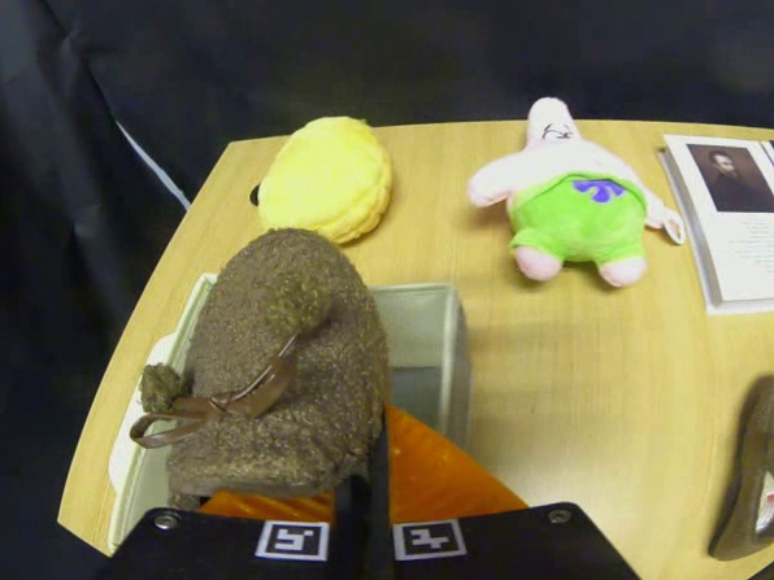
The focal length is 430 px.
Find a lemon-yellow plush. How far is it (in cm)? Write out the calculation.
Position in the image: (325, 178)
Endpoints: (271, 164), (391, 192)
Size in the image = √((391 - 271)² + (192 - 164)²) = 123 px
Real size ≈ 13.5 cm
Depth = focal length · real size / size in the image = 430 · 13.5 / 123 = 47.2 cm
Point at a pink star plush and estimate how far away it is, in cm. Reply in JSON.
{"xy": [570, 196], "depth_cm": 33.5}
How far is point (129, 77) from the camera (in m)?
0.709
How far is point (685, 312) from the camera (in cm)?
33.1
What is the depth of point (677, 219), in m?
0.384
